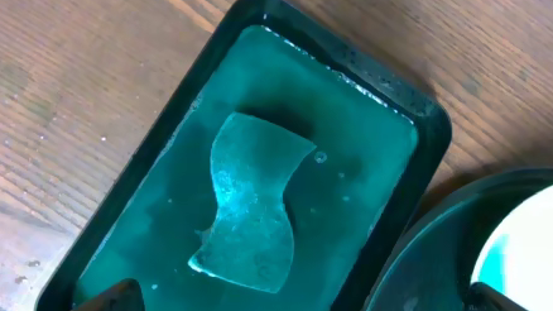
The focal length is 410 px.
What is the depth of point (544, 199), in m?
0.29
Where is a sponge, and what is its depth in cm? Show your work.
Position in the image: (254, 204)
Endpoints: (236, 283), (268, 122)
Size in the image = √((268 − 236)² + (283 − 122)²) = 164 px
Real size ≈ 11.6 cm
Distance = focal length × real size ÷ size in the image = 410 × 11.6 ÷ 164 = 29.0 cm
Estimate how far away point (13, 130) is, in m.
0.29
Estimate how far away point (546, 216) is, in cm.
29.3
